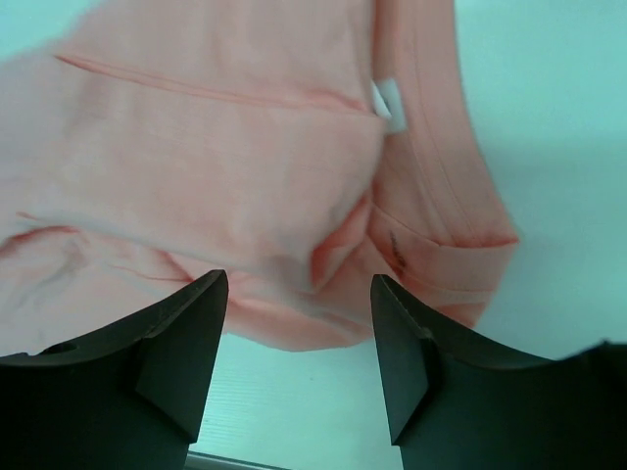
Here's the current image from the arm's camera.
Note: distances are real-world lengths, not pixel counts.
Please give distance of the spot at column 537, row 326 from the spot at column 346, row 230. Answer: 119 millimetres
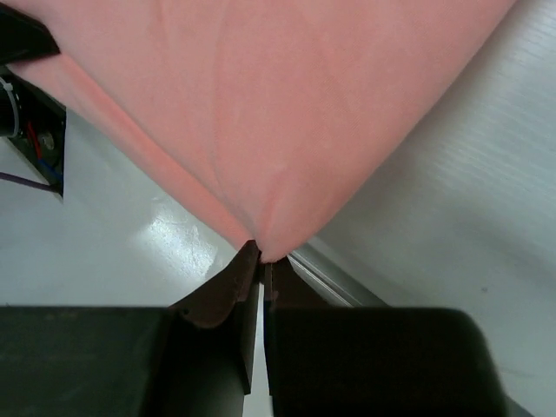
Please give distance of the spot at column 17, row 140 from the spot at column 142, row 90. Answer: 322 millimetres
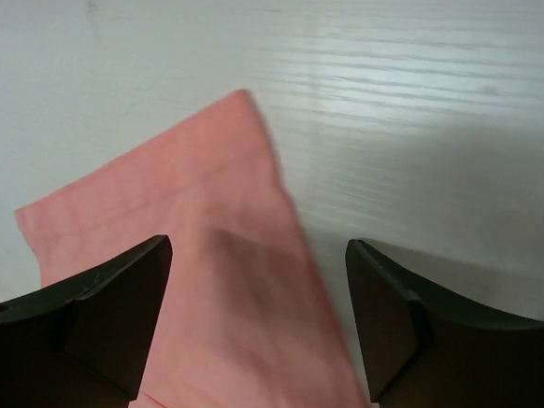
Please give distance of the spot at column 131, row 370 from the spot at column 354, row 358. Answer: 96 millimetres
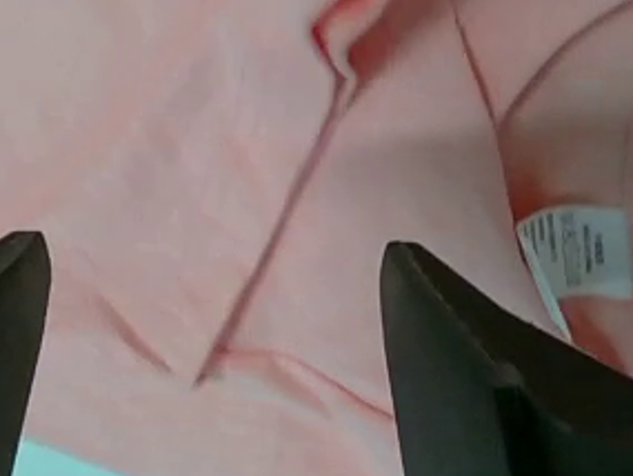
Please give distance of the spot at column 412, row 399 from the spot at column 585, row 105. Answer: 101 millimetres
